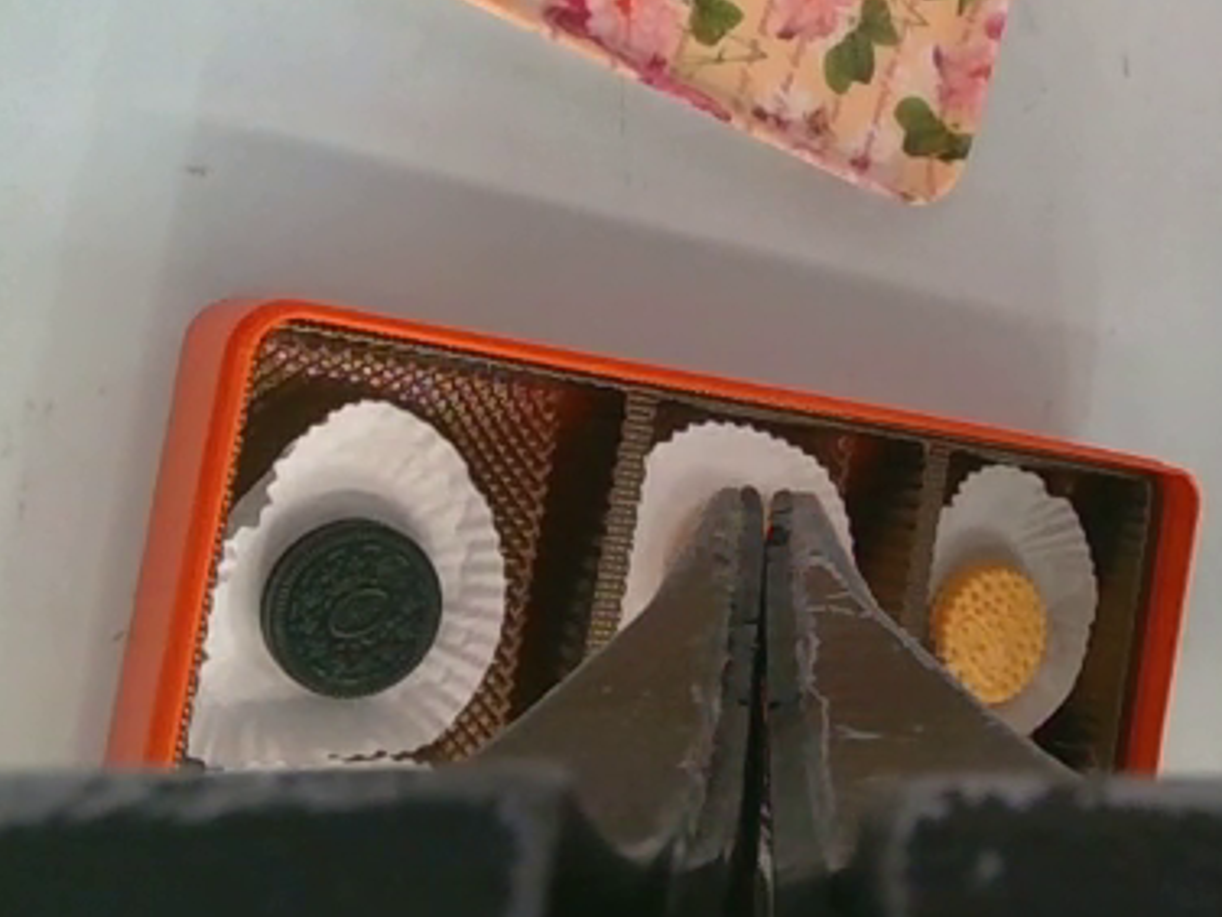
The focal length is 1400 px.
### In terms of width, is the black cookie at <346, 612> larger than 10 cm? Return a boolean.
False

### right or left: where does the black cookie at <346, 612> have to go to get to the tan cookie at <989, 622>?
Right.

